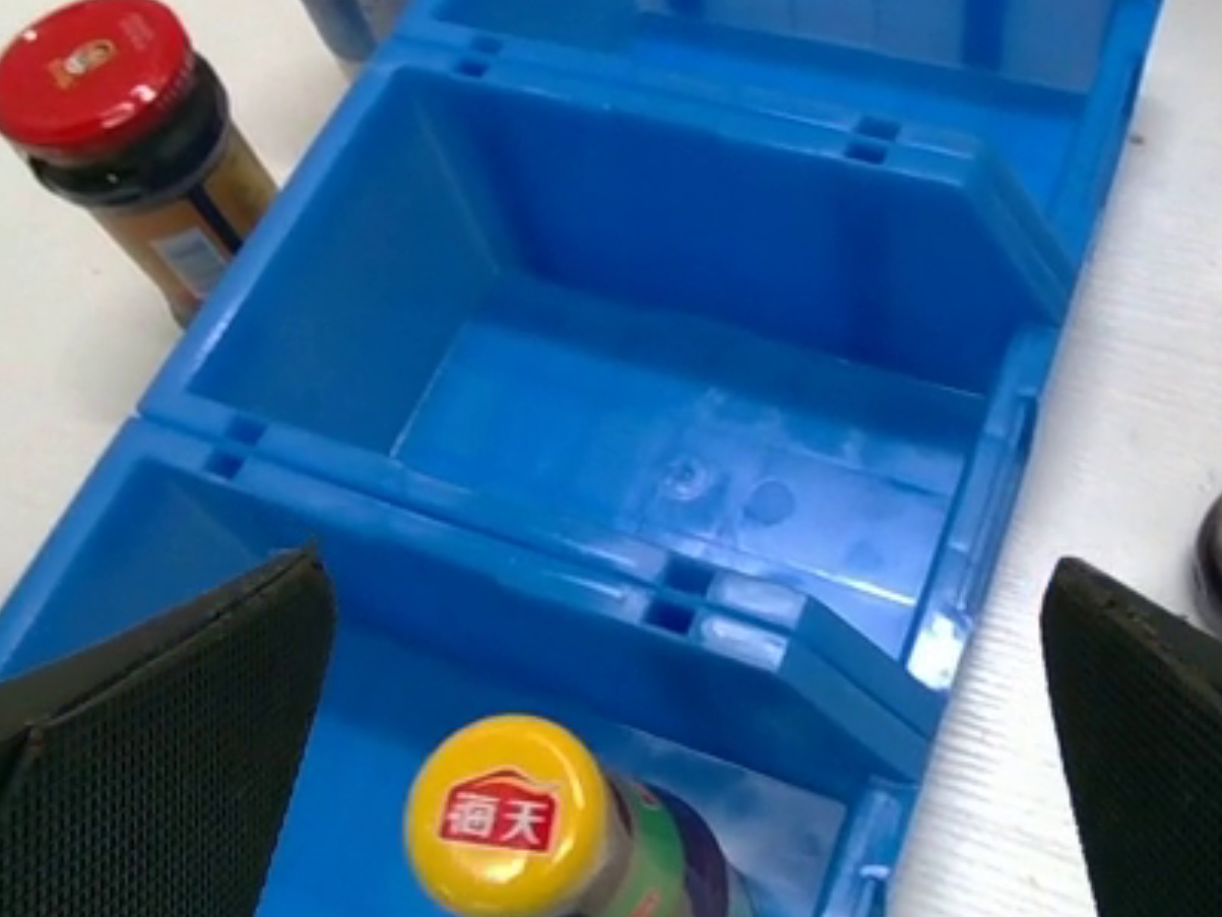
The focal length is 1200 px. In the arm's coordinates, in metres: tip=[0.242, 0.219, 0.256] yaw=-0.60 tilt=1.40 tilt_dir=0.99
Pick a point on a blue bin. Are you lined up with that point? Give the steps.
Blue bin: at (671, 199)
Spot straight below the gripper: (817, 902)
Gap right in the picture ≈ -0.037 m
Gap up in the picture ≈ 0.211 m
Picture right, in the arm's axes = (cos(yaw), sin(yaw)) = (cos(-0.60), sin(-0.60)) = (0.825, -0.565)
Picture up, in the arm's axes = (-sin(yaw), cos(yaw)) = (0.565, 0.825)
Move = gap right · picture right + gap up · picture up = -0.037 · (0.825, -0.565) + 0.211 · (0.565, 0.825) = (0.089, 0.195) m
New position = tip + move = (0.242, 0.219) + (0.089, 0.195) = (0.331, 0.414) m
Length of the move = √(0.089² + 0.195²) = 0.214 m
Lined up (within 0.02 m)? 0.214 ≥ 0.02, so no
